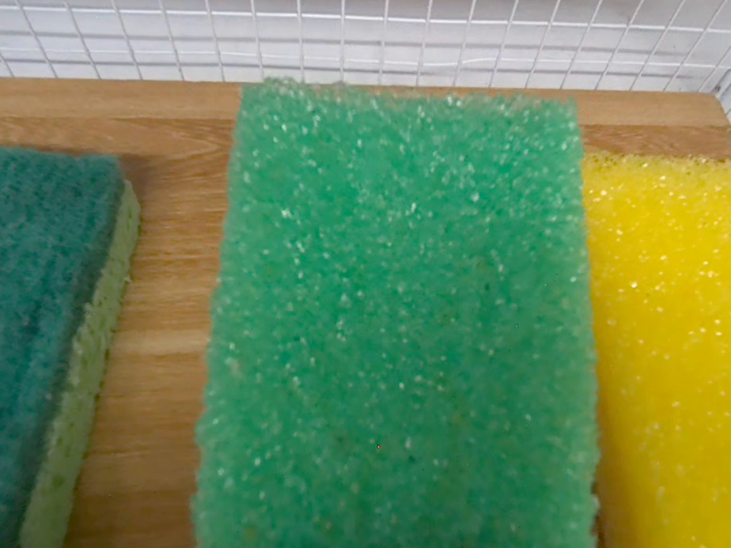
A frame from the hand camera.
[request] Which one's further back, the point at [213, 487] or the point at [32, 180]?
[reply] the point at [32, 180]
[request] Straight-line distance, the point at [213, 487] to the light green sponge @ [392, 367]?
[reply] 3.2 centimeters
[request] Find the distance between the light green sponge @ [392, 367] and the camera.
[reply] 8.6 centimeters
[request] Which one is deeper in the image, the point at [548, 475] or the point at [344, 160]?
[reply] the point at [344, 160]
